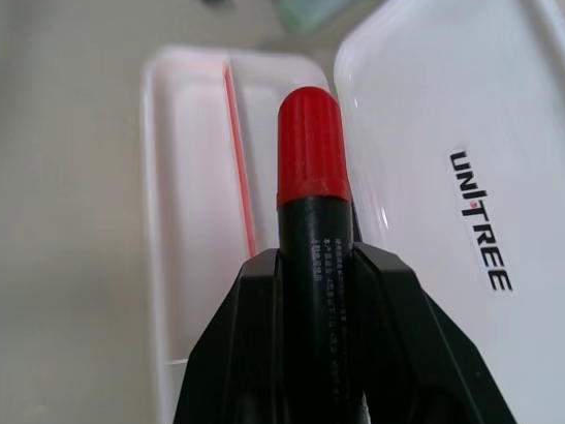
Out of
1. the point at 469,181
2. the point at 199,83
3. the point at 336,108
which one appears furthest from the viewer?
the point at 199,83

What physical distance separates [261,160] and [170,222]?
0.155 ft

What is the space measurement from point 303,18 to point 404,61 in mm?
80

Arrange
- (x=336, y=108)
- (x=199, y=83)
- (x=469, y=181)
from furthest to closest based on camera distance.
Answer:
1. (x=199, y=83)
2. (x=469, y=181)
3. (x=336, y=108)

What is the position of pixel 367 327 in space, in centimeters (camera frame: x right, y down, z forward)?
(1.6, 2.2, 7.6)

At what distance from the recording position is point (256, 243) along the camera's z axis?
0.520ft

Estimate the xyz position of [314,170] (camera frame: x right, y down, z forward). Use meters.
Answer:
(0.007, -0.010, 0.096)

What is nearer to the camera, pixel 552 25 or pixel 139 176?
pixel 552 25

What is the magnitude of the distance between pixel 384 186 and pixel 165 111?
9.4 cm

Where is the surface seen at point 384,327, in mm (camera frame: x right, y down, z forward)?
(17, 19, 67)

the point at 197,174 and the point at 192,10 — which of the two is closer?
the point at 197,174

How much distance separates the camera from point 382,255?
0.084 m

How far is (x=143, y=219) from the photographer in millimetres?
157

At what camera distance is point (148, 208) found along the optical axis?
0.159m

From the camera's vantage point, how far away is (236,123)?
17.3 cm

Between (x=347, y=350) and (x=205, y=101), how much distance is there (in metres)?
0.131

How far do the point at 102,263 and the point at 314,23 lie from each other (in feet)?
0.533

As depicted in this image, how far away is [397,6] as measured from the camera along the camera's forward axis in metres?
0.166

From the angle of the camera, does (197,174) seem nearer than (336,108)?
No

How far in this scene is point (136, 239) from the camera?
0.154 meters

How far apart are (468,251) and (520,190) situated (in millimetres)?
25

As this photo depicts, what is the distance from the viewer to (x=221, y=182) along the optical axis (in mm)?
166

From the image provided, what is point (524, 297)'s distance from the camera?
0.401 feet
